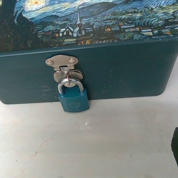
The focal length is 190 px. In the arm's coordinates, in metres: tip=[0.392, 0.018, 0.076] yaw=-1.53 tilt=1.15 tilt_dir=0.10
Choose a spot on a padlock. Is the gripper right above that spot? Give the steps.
Padlock: at (73, 98)
Where the gripper would land: (93, 165)
Gap right in the image ~ -0.013 m
Gap up in the image ~ 0.046 m
Image right, in the arm's axes = (cos(yaw), sin(yaw)) = (cos(-1.53), sin(-1.53)) = (0.041, -0.999)
Image up, in the arm's axes = (-sin(yaw), cos(yaw)) = (0.999, 0.041)
Move = gap right * image right + gap up * image up = -0.013 * (0.041, -0.999) + 0.046 * (0.999, 0.041) = (0.045, 0.015) m
New position = tip + move = (0.392, 0.018) + (0.045, 0.015) = (0.437, 0.033) m
Distance to move = sqrt(0.045**2 + 0.015**2) = 0.047 m
Lined up (within 0.02 m)? 0.047 >= 0.02, so no
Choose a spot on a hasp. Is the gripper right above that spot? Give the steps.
Hasp: at (63, 61)
Where the gripper would land: (93, 165)
Gap right in the image ~ -0.013 m
Gap up in the image ~ 0.052 m
Image right, in the arm's axes = (cos(yaw), sin(yaw)) = (cos(-1.53), sin(-1.53)) = (0.041, -0.999)
Image up, in the arm's axes = (-sin(yaw), cos(yaw)) = (0.999, 0.041)
Move = gap right * image right + gap up * image up = -0.013 * (0.041, -0.999) + 0.052 * (0.999, 0.041) = (0.051, 0.015) m
New position = tip + move = (0.392, 0.018) + (0.051, 0.015) = (0.443, 0.033) m
Distance to move = sqrt(0.051**2 + 0.015**2) = 0.053 m
Lined up (within 0.02 m)? 0.053 >= 0.02, so no
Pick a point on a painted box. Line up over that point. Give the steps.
Painted box: at (71, 28)
Where the gripper would land: (93, 165)
Gap right in the image ~ -0.006 m
Gap up in the image ~ 0.073 m
Image right, in the arm's axes = (cos(yaw), sin(yaw)) = (cos(-1.53), sin(-1.53)) = (0.041, -0.999)
Image up, in the arm's axes = (-sin(yaw), cos(yaw)) = (0.999, 0.041)
Move = gap right * image right + gap up * image up = -0.006 * (0.041, -0.999) + 0.073 * (0.999, 0.041) = (0.073, 0.009) m
New position = tip + move = (0.392, 0.018) + (0.073, 0.009) = (0.465, 0.027) m
Distance to move = sqrt(0.073**2 + 0.009**2) = 0.074 m
Lined up already (within 0.02 m)? 0.074 >= 0.02, so no
